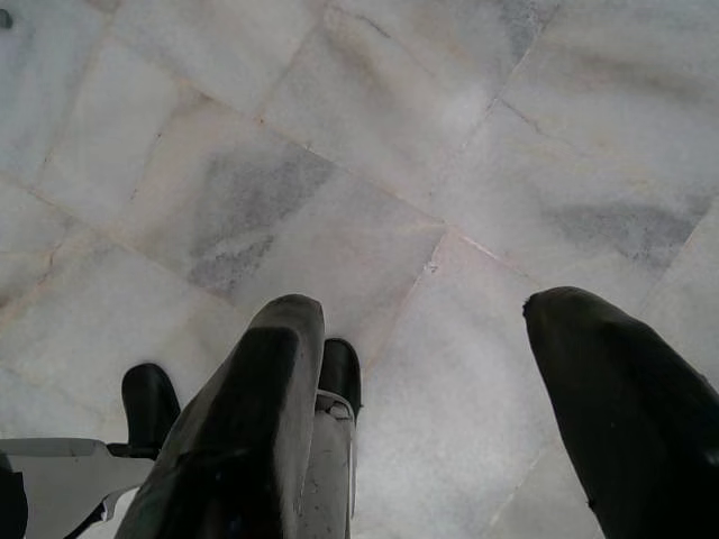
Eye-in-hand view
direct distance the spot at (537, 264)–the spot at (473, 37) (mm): 336
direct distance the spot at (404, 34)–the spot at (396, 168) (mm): 194
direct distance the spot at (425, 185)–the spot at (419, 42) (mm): 207
